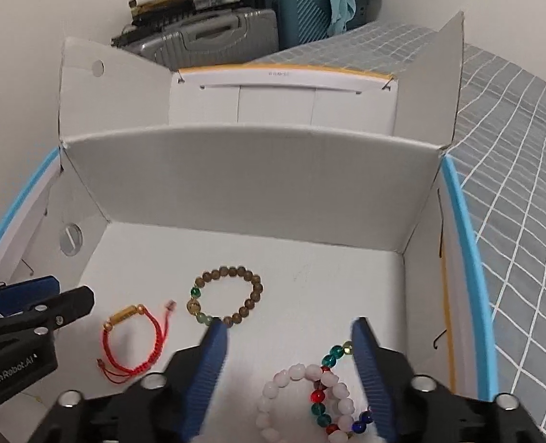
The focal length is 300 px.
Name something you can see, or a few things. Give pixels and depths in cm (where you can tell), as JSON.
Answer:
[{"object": "multicoloured glass bead bracelet", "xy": [332, 392]}, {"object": "pink bead bracelet", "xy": [303, 413]}, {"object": "red cord bracelet", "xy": [132, 343]}, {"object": "brown bead bracelet", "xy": [226, 298]}, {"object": "open white cardboard box", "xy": [255, 180], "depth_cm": 23.3}]

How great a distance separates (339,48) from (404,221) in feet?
2.50

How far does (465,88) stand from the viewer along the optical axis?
59.9cm

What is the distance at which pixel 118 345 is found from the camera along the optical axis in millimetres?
222

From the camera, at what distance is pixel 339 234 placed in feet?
0.85

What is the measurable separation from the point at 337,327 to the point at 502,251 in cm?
21.3

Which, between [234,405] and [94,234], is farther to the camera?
[94,234]

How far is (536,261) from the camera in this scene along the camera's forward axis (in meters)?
0.24

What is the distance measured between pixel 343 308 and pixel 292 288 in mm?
46

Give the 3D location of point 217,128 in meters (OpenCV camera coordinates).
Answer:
(-0.040, -0.067, 0.203)

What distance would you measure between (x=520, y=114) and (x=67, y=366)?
0.97 meters

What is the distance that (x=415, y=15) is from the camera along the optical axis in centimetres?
85.8

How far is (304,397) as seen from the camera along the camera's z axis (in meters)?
0.18

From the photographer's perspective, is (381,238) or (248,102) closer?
(381,238)

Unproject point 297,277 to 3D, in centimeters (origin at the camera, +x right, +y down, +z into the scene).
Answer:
(2.1, 4.9, 25.3)

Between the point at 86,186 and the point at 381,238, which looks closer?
the point at 381,238

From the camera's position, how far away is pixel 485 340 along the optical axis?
0.308 ft

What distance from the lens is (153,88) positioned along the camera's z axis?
0.39 meters
